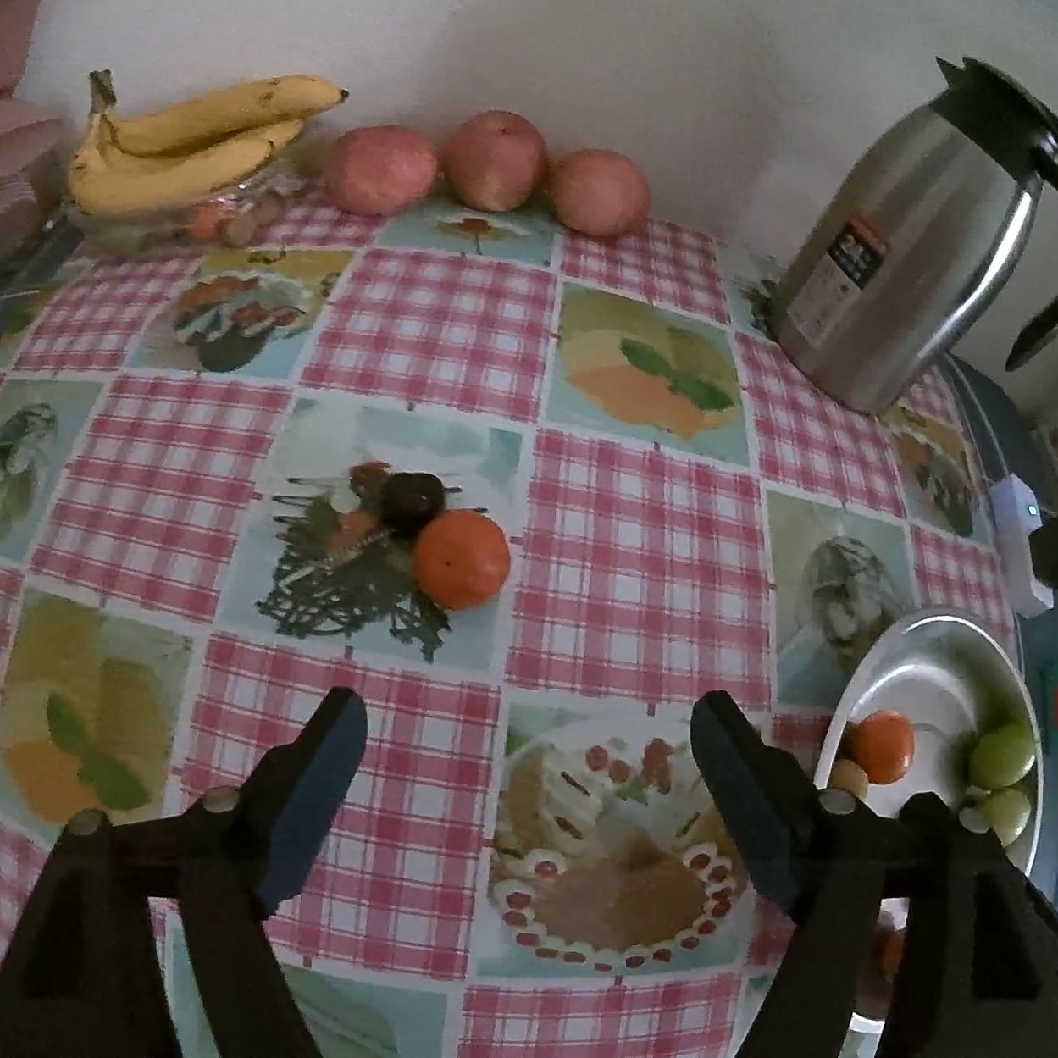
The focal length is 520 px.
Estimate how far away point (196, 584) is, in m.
0.191
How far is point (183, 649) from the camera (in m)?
0.180
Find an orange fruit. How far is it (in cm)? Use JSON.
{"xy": [461, 555], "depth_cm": 18.5}
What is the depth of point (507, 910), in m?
0.164
